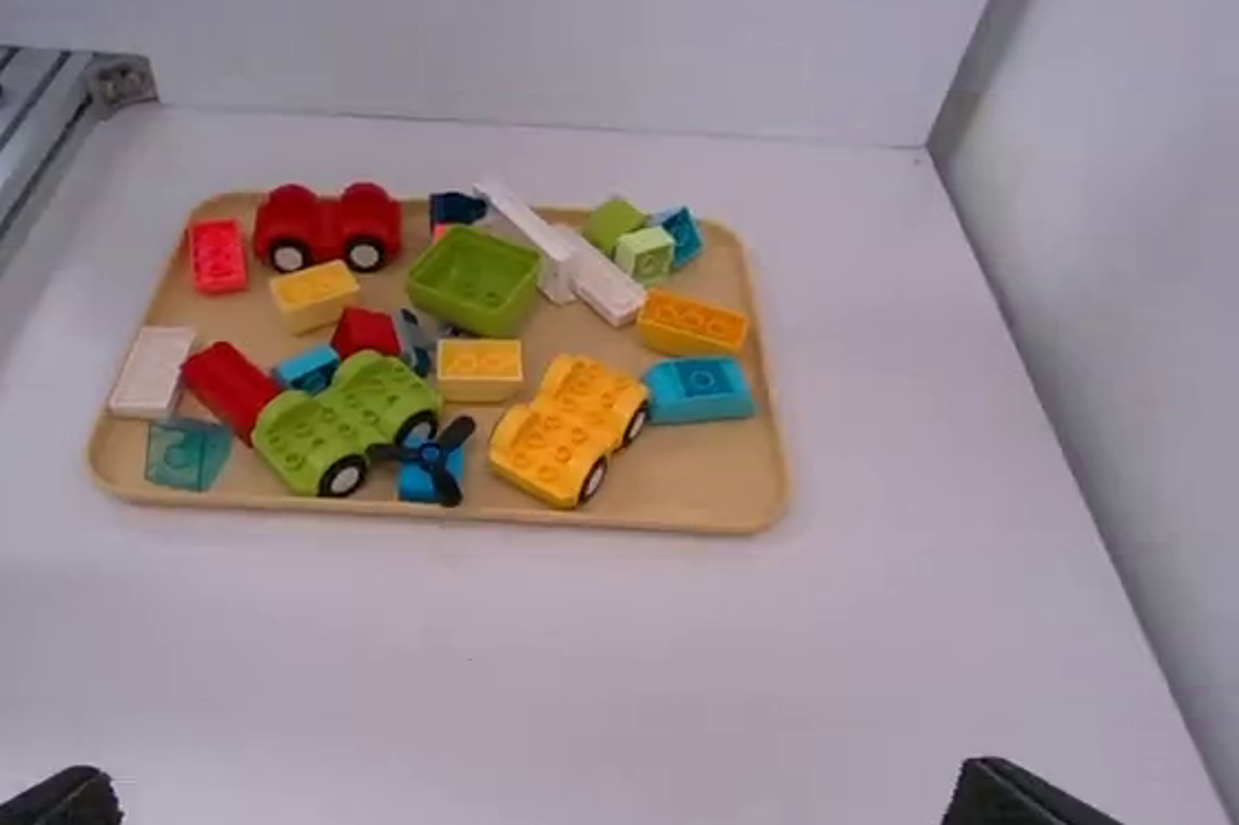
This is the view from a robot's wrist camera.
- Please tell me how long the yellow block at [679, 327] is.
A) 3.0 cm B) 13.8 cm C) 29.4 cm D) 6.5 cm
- D)
